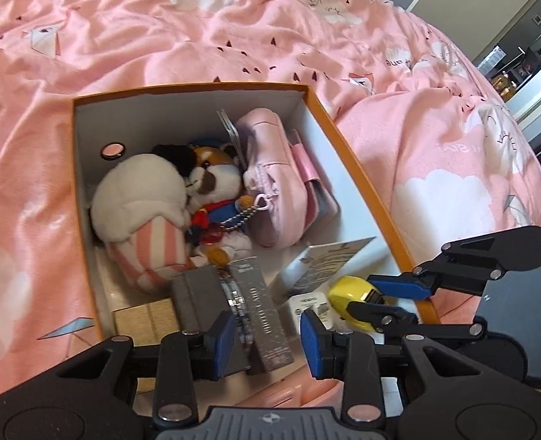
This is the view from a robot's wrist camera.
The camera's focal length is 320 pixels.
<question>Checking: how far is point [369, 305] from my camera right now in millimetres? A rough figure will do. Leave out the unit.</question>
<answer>214</answer>
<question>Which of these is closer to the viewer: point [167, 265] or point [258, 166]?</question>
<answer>point [167, 265]</answer>
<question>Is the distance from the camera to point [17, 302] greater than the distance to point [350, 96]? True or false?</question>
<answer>False</answer>
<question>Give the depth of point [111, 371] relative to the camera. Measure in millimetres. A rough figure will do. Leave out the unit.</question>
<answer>69</answer>
